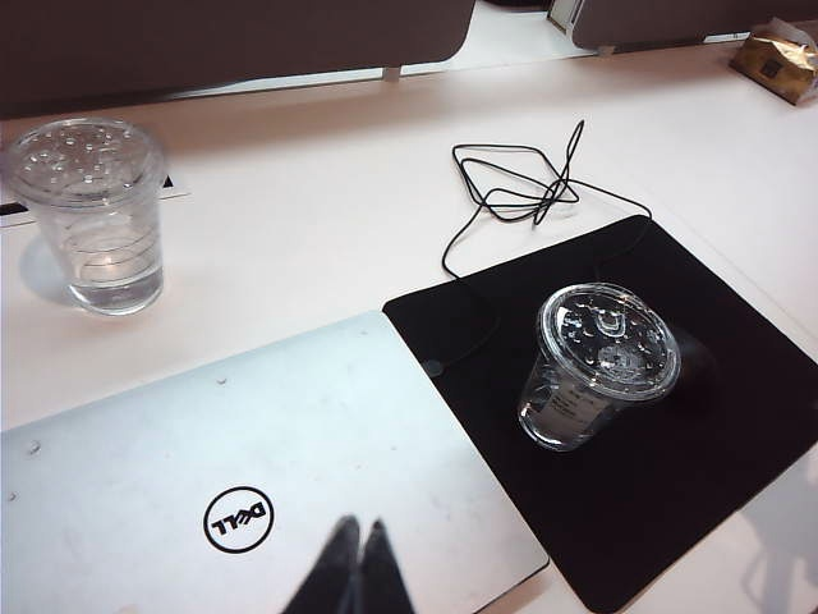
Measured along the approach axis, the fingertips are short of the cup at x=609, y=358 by 25 cm.
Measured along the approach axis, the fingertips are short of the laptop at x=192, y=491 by 19 cm.
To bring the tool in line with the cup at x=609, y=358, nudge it right.
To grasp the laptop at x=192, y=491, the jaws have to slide left.
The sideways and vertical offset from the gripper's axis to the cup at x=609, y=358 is 13 cm to the right and 13 cm down.
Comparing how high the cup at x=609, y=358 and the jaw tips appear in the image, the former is higher.
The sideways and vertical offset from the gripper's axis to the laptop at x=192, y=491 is 13 cm to the left and 19 cm down.
